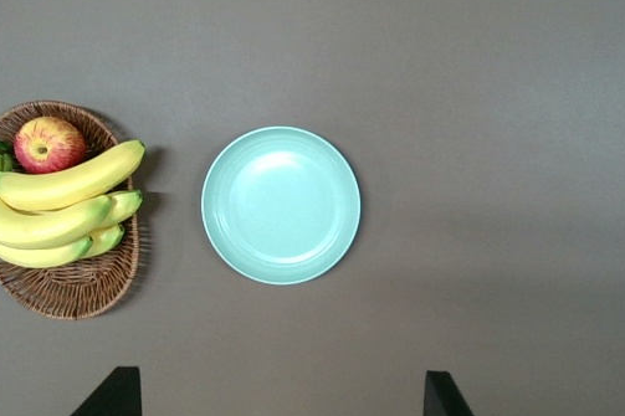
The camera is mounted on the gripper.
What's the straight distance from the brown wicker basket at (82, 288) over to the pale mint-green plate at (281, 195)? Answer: Between the brown wicker basket at (82, 288) and the pale mint-green plate at (281, 195), the distance is 0.30 m.
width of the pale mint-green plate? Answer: In reality, the pale mint-green plate is 0.20 m wide.
